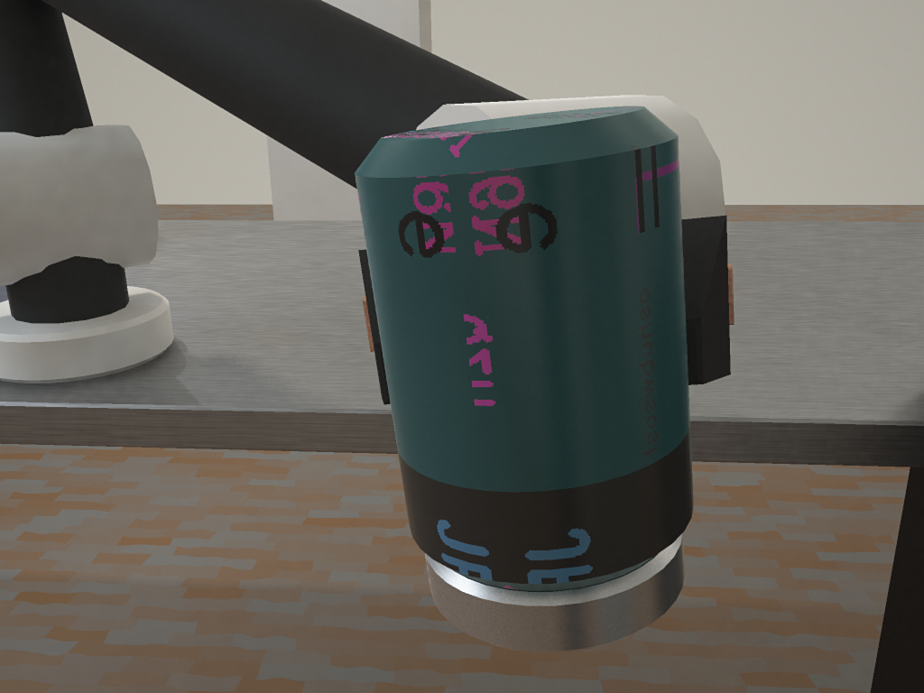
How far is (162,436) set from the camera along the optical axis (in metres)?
0.539

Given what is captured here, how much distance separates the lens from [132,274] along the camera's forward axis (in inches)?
33.95

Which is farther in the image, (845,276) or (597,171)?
(845,276)

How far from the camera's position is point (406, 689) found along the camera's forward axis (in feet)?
4.129

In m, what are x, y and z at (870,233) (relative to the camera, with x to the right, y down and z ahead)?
(0.490, -0.136, 1.010)

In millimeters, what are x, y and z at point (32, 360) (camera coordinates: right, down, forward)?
(-287, 9, 563)

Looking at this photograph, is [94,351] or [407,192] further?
[94,351]

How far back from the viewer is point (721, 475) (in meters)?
1.887

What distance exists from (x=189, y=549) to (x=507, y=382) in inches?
63.51

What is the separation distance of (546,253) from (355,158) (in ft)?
0.925

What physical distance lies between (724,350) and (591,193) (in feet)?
0.294

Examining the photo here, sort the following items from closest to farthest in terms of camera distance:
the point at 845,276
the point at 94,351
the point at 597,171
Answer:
the point at 597,171 → the point at 94,351 → the point at 845,276

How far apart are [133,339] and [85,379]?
41 mm

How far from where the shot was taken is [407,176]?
5.94 inches

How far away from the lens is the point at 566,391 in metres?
0.155

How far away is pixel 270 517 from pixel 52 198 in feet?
4.191

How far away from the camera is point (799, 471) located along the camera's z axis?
1.898 m

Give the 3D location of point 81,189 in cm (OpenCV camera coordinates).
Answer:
(-25.3, -10.4, 56.0)

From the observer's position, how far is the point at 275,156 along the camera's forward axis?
84.61 inches

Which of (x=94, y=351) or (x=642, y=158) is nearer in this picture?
(x=642, y=158)

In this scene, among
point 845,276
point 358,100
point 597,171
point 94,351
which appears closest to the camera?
point 597,171

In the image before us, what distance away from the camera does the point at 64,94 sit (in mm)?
584

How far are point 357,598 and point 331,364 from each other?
97.5 cm
